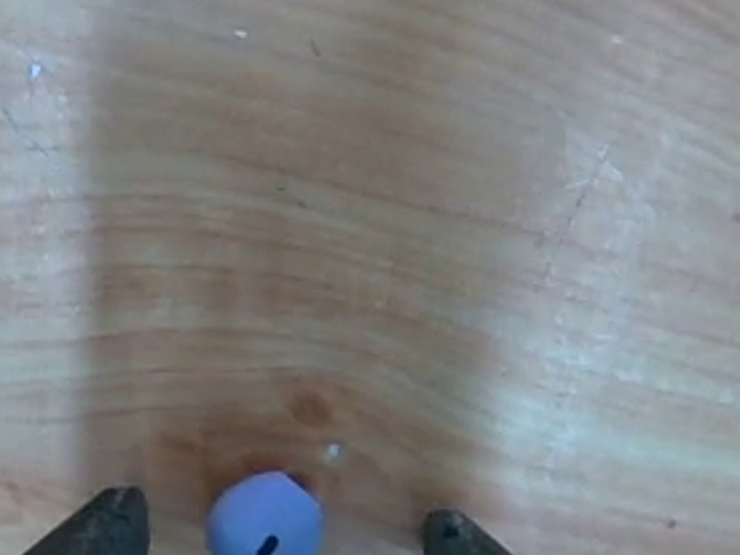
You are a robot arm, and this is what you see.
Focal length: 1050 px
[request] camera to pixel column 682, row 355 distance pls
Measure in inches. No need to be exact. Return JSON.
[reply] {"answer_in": 6}
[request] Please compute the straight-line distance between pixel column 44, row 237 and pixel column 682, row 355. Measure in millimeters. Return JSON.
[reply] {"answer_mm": 86}
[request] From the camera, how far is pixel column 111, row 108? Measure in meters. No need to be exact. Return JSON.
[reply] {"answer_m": 0.13}
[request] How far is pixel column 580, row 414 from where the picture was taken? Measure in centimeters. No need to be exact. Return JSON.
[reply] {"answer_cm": 15}
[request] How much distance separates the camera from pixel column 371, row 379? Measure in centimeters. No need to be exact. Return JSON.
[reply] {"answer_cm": 14}
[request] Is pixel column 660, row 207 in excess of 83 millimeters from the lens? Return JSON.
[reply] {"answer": true}
